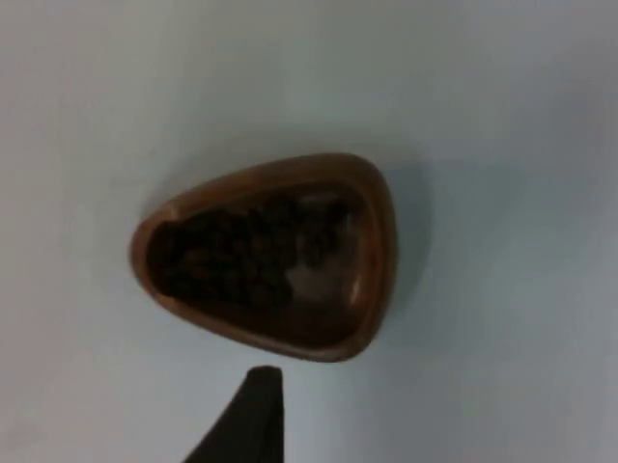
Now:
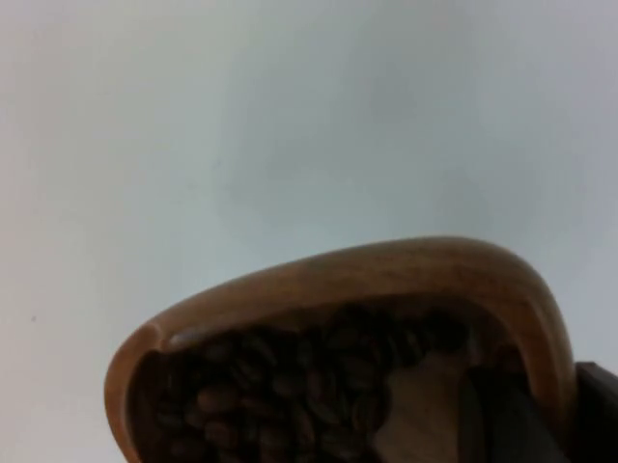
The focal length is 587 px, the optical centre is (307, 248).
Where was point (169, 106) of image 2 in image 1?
[73, 77]
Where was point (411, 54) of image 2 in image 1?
[417, 13]
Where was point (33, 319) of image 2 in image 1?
out of view
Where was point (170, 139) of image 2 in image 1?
[77, 124]
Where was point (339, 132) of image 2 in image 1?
[315, 121]
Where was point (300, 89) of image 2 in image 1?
[262, 58]
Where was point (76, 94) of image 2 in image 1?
out of view
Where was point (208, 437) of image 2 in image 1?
moved
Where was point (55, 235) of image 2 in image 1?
out of view
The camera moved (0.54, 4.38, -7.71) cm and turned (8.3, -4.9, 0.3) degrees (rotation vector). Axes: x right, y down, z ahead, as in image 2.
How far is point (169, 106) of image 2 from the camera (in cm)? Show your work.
In image 1: (73, 77)
Lens distortion: small
With the camera's turn undone = (73, 77) rotated by (-8.3, 4.9, -0.3) degrees = (135, 171)
Shift in y = 171 - 106 = 65 px
Pixels from centre = 171 - 248 = -77 px
Depth = (focal length × move down - pixels from centre × move ahead) / shift = (587 × 4.38 - (-77) × (-7.71)) / 65 = (2571.06 - 593.67) / 65 = 1977.39 / 65 = 30.4 cm
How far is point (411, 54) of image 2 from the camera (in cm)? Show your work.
In image 1: (417, 13)
Lens distortion: small
With the camera's turn undone = (417, 13) rotated by (-8.3, 4.9, -0.3) degrees = (463, 103)
Shift in x = 463 - 411 = 52 px
Pixels from centre = 463 - 307 = 156 px
Depth = (focal length × move right - pixels from centre × move ahead) / shift = (587 × 0.54 - 156 × (-7.71)) / 52 = (316.98 - (-1202.76)) / 52 = 1519.74 / 52 = 29.2 cm
